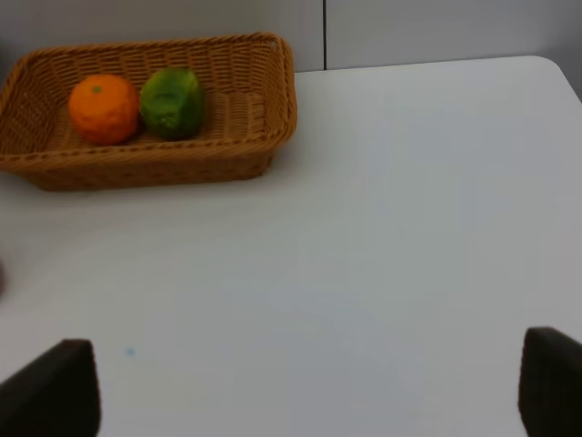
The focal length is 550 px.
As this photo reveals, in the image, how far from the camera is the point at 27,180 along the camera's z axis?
20.33 inches

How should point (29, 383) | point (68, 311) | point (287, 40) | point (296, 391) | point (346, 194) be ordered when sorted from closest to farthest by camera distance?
point (29, 383) < point (296, 391) < point (68, 311) < point (346, 194) < point (287, 40)

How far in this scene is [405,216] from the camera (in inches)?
19.43

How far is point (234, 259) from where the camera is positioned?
18.68 inches

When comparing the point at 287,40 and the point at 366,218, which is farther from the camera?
the point at 287,40

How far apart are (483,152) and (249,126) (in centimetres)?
23.9

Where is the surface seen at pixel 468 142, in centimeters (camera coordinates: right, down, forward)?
(18.0, -8.1, 55.4)

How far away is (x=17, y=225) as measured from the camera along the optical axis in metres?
0.522

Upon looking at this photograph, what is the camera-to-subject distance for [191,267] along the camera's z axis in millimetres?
473

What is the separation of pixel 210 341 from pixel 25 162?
22.8 centimetres

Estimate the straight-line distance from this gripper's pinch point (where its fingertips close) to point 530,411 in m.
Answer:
0.046

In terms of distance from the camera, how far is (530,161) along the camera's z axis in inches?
20.79

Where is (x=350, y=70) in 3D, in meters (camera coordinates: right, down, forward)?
(0.073, -0.181, 0.657)

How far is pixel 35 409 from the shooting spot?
0.094m

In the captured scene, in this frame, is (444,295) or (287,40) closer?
(444,295)

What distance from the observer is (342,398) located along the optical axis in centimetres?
38.4

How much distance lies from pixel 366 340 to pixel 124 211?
262 millimetres

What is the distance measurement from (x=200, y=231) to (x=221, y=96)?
197 mm

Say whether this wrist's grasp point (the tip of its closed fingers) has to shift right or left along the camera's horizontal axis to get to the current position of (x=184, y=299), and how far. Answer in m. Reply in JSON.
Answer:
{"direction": "left", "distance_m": 0.091}

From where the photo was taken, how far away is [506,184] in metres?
0.510

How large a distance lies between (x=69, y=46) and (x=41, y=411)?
0.583 metres

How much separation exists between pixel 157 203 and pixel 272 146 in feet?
0.433

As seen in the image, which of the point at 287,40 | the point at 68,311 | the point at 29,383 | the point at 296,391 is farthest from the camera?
the point at 287,40

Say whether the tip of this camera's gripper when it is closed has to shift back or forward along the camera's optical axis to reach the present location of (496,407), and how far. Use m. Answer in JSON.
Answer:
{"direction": "forward", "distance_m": 0.252}

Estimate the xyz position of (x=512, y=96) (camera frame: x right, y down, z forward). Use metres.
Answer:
(0.241, -0.136, 0.598)

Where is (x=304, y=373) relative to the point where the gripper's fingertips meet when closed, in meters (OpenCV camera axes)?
(0.006, 0.079, 0.278)

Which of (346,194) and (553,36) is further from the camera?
(553,36)
